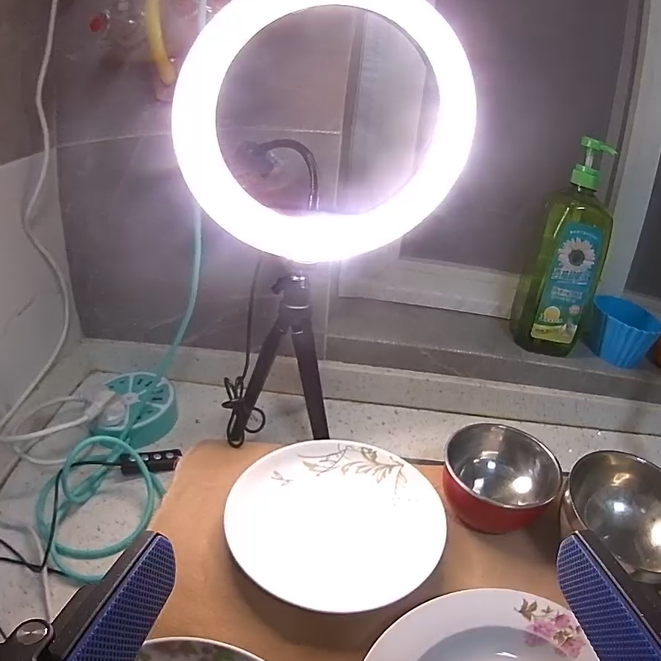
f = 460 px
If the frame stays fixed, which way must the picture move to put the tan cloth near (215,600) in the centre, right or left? right
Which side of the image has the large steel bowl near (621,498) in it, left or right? right
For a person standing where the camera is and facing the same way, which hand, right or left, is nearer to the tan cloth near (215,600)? left
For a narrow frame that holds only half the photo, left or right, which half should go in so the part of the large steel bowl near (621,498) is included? right
